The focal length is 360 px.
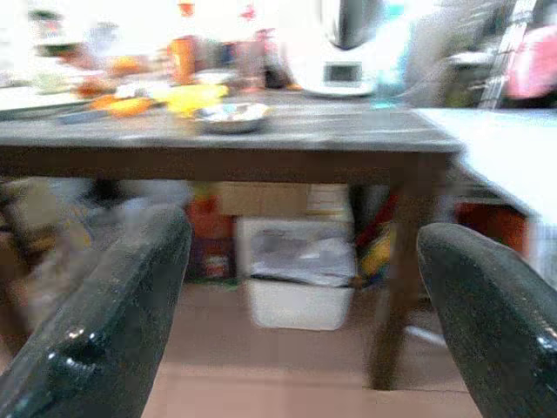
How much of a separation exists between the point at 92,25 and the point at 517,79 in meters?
1.224

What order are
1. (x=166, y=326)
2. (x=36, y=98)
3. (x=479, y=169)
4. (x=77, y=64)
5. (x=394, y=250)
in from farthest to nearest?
(x=77, y=64) > (x=36, y=98) > (x=394, y=250) > (x=479, y=169) > (x=166, y=326)

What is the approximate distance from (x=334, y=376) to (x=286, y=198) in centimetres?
55.8

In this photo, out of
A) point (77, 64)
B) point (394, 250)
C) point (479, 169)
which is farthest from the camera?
point (77, 64)

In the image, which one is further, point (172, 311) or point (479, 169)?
point (479, 169)

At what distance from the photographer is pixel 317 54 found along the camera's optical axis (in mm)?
964

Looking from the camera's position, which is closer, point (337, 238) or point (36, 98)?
point (36, 98)

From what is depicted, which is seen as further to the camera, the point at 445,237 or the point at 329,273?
the point at 329,273

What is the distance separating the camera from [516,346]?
6.3 cm

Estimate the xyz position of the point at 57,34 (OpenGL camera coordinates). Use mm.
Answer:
(-684, 526, -1070)

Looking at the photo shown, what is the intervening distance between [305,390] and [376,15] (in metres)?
1.033

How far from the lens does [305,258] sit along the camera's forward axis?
105.1 centimetres

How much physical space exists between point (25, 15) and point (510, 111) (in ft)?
4.761

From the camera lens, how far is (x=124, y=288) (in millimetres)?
63

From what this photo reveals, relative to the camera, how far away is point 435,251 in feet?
0.298

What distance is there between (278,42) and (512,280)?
45.81 inches

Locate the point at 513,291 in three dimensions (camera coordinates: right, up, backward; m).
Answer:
(0.044, -0.016, -0.065)

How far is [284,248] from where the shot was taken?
1.098 meters

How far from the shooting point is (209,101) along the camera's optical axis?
739 mm

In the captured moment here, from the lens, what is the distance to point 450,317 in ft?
0.279

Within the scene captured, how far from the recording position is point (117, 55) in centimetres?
115.6

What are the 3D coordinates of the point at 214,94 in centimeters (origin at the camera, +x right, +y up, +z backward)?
(-14.1, 23.8, -74.8)
